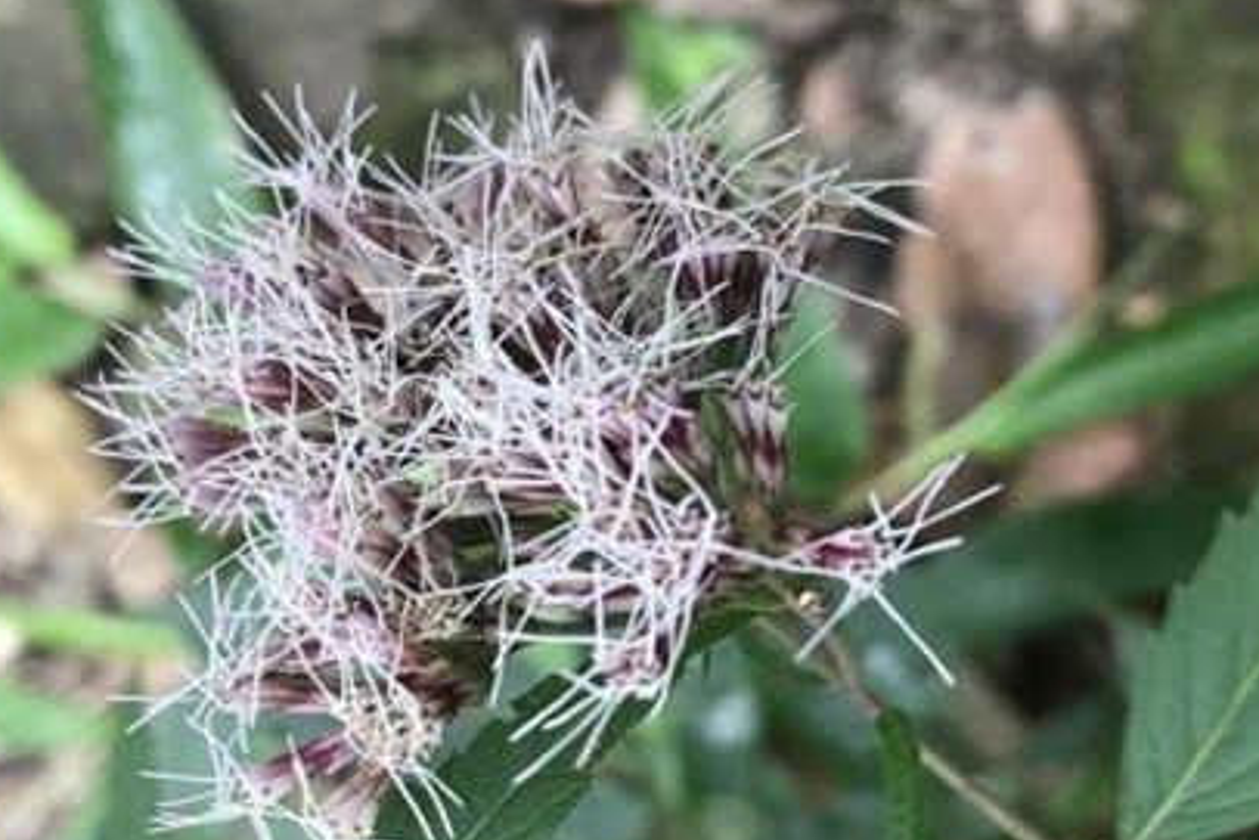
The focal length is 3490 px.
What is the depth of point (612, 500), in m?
0.208
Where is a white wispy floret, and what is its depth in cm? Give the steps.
Position in the image: (479, 441)
Endpoints: (162, 813), (826, 168)
Size in pixels = √((826 − 162)² + (813 − 168)²) = 926 px
Physical size ≈ 5.7 cm
Depth = focal length × physical size ÷ size in pixels = 3490 × 5.7 ÷ 926 = 21.5 cm
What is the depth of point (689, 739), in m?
0.320
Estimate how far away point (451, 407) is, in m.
0.210
